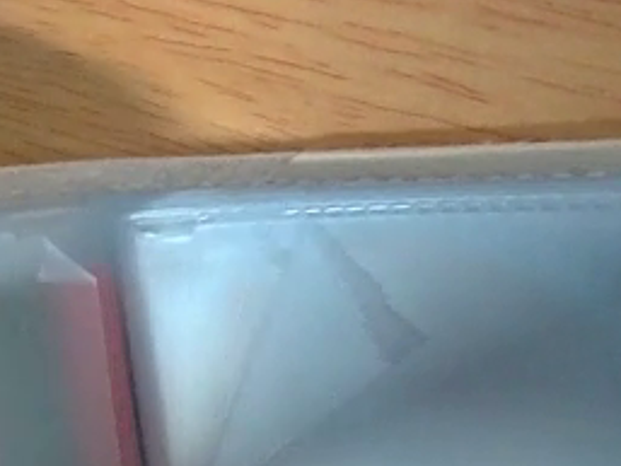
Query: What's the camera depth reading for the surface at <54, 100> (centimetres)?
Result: The depth is 10.8 centimetres.
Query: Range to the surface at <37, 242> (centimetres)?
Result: That's 10.1 centimetres.
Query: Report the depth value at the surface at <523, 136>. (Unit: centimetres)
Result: About 8.9 centimetres from the camera.
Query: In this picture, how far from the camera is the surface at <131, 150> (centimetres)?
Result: I'd say 10.5 centimetres.
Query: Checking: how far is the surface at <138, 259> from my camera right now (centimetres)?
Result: Approximately 10.1 centimetres.
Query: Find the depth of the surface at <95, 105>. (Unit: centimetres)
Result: Close to 10.6 centimetres.
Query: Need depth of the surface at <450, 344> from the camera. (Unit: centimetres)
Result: It's 8.7 centimetres away.
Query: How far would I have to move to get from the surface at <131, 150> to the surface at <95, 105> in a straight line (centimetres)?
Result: Just about 0.7 centimetres.
